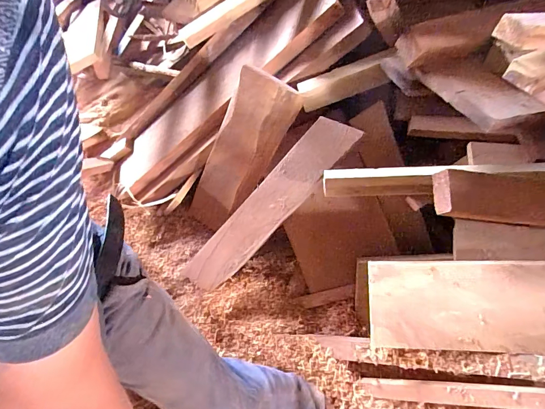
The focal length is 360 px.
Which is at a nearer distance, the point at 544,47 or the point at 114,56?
the point at 544,47

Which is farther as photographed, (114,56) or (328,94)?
(114,56)

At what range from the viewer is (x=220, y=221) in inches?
50.21

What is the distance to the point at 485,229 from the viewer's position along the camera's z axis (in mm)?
915

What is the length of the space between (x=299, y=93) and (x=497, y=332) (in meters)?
0.77

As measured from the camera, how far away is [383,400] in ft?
3.10

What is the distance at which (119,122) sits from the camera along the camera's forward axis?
61.71 inches

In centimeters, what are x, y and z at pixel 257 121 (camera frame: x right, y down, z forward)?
(-4.4, -24.1, 103.4)

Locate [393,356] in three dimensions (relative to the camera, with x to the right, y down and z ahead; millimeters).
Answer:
(315, 396, 929)

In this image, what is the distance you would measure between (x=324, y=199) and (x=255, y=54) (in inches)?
19.52

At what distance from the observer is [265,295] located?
45.97 inches

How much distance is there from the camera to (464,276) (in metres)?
0.86

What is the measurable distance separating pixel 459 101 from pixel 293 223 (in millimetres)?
602

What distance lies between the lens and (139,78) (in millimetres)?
1587

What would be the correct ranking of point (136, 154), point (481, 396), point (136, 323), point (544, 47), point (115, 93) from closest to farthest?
1. point (136, 323)
2. point (544, 47)
3. point (481, 396)
4. point (136, 154)
5. point (115, 93)

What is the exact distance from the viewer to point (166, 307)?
20.25 inches

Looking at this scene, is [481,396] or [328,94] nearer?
[481,396]

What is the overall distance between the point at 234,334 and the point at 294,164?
0.55 metres

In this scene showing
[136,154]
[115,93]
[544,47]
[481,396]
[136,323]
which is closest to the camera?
[136,323]

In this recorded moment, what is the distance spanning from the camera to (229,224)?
3.657ft

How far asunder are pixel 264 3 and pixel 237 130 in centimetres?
37.2

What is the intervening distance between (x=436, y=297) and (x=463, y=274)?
84 mm

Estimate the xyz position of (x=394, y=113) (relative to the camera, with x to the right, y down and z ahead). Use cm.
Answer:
(35.1, -26.3, 103.0)
